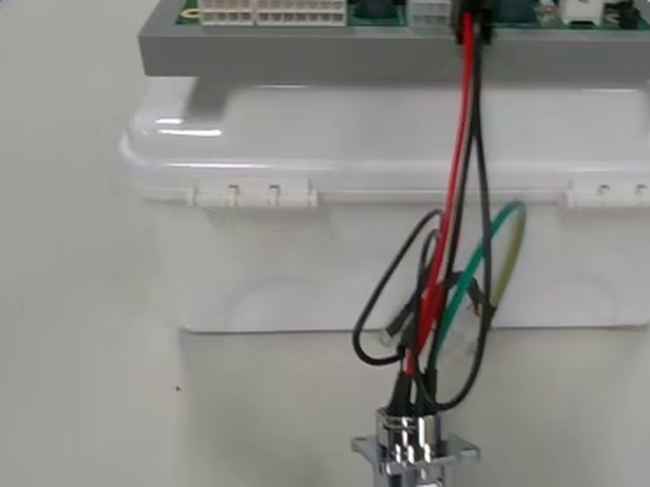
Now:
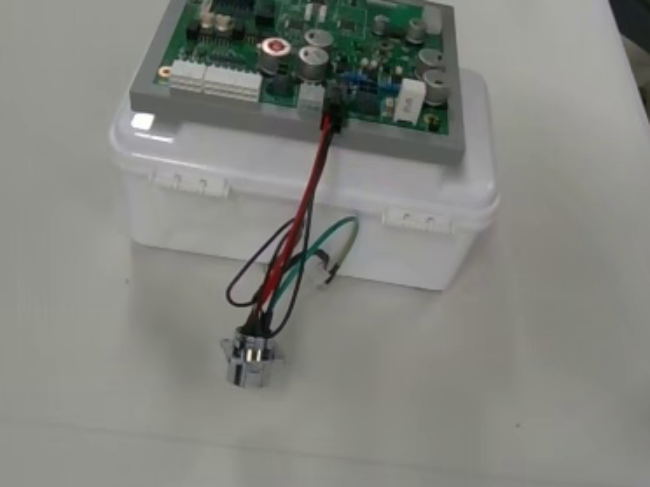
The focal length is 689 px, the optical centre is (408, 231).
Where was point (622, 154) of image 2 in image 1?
out of view
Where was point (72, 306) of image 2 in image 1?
[93, 437]
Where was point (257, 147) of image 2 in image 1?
[353, 112]
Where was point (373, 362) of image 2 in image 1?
[591, 447]
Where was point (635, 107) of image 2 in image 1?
out of view
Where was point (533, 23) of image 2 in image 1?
hidden
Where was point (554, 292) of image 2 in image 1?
out of view
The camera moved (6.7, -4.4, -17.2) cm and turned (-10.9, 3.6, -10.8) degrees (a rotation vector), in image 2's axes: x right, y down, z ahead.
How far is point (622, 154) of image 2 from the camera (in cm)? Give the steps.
In image 1: out of view, so can't triangulate
Depth ≈ 69.2 cm
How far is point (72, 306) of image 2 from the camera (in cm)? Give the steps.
In image 1: (93, 437)
Lens distortion: small
Corrected for the turn = (93, 437) rotated by (10.9, -3.6, 10.8) degrees = (28, 239)
Parallax in y = 239 - 306 = -67 px
Pixels from centre = 239 - 231 = 8 px
Depth = (focal length × move down - pixels from centre × move ahead) / parallax = (689 × (-4.4) - 8 × (-17.2)) / (-67) = (-3031.6 - (-137.6)) / (-67) = -2894 / (-67) = 43.2 cm
